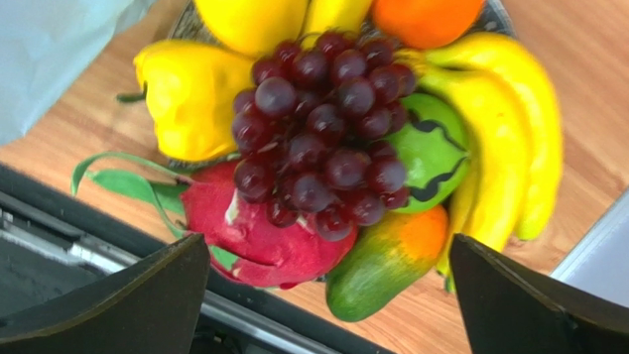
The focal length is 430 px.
Question: Check whether pixel (65, 271) lies at a greater depth than pixel (413, 173).
Answer: yes

Question: Check whether pixel (346, 353) lies at a greater depth than pixel (586, 190).
Answer: yes

Question: Check whether pixel (360, 201) lies at a greater depth than pixel (479, 153).
Answer: no

Question: Estimate the distance between the camera and pixel (222, 110). (Unit: millimetres)
Answer: ~259mm

